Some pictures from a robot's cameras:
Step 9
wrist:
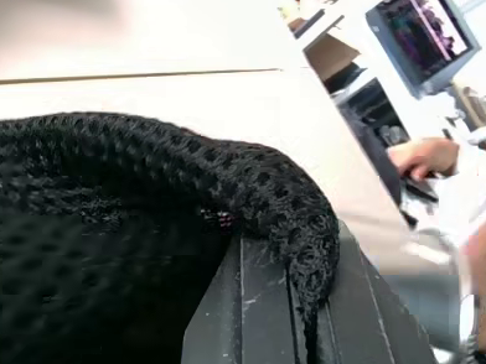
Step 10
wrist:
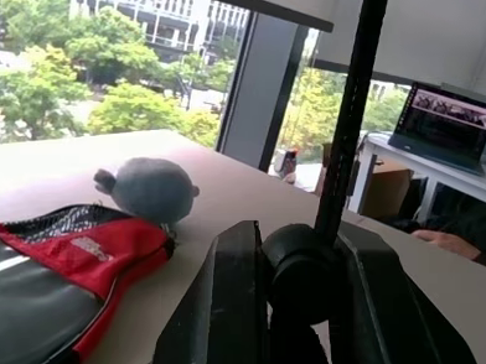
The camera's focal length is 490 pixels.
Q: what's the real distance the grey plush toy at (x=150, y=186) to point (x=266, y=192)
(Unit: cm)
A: around 25.7 cm
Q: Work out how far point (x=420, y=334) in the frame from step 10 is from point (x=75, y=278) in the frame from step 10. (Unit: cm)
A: around 33.1 cm
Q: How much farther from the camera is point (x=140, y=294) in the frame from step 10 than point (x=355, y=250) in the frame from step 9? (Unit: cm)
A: 32.0 cm
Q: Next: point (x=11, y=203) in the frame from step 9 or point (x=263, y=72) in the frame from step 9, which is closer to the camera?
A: point (x=11, y=203) in the frame from step 9
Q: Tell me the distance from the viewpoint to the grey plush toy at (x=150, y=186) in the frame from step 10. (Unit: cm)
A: around 48.3 cm
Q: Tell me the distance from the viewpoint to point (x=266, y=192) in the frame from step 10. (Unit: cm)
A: around 70.7 cm
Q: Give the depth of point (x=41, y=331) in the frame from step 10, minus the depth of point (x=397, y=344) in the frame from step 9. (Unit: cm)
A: 24.1 cm
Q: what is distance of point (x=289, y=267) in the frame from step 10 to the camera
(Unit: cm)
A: around 8.1 cm
